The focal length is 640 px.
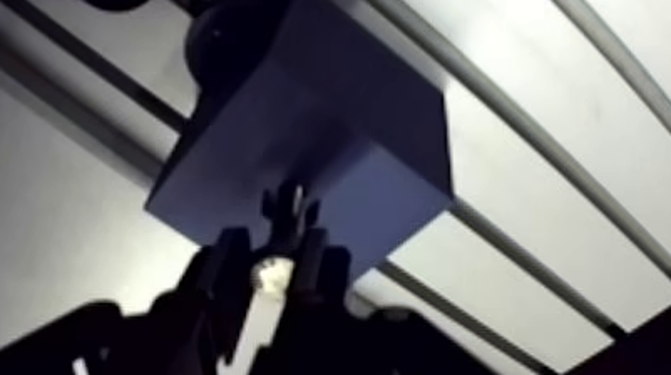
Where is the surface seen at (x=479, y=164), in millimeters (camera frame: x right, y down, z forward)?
(63, -10, 276)

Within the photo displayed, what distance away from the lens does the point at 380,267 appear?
322mm

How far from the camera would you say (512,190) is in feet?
0.927

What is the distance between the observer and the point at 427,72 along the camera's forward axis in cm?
25.2

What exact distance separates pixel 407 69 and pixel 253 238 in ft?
0.292

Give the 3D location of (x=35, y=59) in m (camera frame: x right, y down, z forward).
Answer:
(-0.137, -0.058, 0.265)

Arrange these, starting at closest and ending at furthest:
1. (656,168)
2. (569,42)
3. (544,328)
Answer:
1. (569,42)
2. (656,168)
3. (544,328)

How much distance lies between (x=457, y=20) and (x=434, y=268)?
0.128 meters

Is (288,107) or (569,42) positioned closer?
(288,107)

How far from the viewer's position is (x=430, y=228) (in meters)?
0.299

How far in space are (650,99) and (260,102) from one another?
176mm

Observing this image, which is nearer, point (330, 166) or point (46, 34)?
point (330, 166)

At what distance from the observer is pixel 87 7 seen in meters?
0.246

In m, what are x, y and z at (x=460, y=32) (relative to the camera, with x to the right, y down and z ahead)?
(0.048, -0.060, 0.241)

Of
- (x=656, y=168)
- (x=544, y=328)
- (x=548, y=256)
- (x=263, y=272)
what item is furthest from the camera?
(x=544, y=328)

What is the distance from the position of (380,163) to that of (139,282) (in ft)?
0.597

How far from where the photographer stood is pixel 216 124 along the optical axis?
0.192 metres

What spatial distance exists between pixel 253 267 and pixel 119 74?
144 mm

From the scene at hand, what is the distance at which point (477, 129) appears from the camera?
0.871 ft

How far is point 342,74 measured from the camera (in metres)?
0.203

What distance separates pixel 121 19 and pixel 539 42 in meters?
0.170

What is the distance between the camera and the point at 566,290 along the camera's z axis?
32.7 cm

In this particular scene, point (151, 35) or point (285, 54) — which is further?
point (151, 35)
